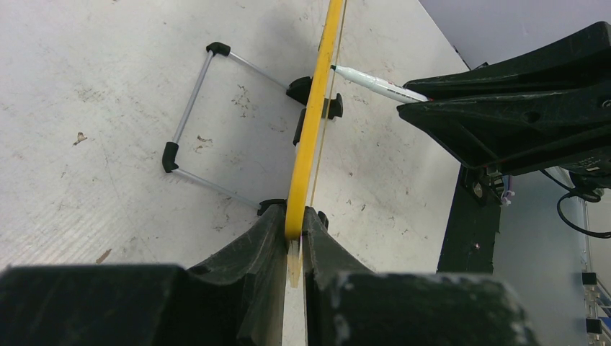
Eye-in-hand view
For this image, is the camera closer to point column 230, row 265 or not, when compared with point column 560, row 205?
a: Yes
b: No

a

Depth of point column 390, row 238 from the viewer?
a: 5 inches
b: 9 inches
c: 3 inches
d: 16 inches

d

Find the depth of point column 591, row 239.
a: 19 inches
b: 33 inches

b

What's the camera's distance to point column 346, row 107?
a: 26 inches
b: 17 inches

b

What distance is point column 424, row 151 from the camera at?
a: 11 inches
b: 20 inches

b

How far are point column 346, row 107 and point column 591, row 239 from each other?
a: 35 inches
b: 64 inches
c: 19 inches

a

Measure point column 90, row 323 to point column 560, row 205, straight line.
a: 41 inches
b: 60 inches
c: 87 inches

a

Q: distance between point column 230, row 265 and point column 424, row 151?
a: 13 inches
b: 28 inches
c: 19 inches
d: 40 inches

c

